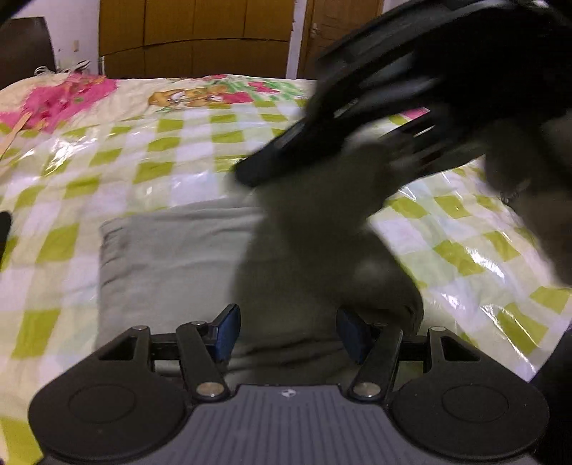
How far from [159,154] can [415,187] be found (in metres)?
0.403

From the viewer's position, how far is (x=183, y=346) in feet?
0.275

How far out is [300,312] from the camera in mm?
177

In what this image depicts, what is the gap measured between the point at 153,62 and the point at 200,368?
2.434 metres

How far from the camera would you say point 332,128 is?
112 millimetres

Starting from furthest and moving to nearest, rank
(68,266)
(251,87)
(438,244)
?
1. (251,87)
2. (438,244)
3. (68,266)

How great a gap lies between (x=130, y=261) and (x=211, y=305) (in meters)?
0.083

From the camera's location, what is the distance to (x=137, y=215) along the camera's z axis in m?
0.227

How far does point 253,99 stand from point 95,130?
407 millimetres

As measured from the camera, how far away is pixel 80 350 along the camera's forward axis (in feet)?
0.458

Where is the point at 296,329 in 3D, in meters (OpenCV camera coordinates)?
(0.006, 0.054, 0.168)

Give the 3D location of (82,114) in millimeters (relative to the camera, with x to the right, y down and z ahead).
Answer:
(-568, -366, 500)

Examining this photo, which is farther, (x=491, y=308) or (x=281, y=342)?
(x=491, y=308)

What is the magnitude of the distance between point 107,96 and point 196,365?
1.043 m

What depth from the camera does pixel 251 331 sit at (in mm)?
165

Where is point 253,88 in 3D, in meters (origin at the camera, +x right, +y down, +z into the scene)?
(-0.111, -0.517, 0.751)

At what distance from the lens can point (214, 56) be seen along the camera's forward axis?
67.98 inches

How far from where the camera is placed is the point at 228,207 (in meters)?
0.258

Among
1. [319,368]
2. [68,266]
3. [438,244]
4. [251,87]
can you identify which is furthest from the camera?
[251,87]

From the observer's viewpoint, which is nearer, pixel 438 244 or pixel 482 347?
pixel 482 347

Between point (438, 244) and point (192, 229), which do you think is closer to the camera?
point (192, 229)

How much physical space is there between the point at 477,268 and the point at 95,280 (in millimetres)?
386

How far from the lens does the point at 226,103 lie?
59.9 centimetres
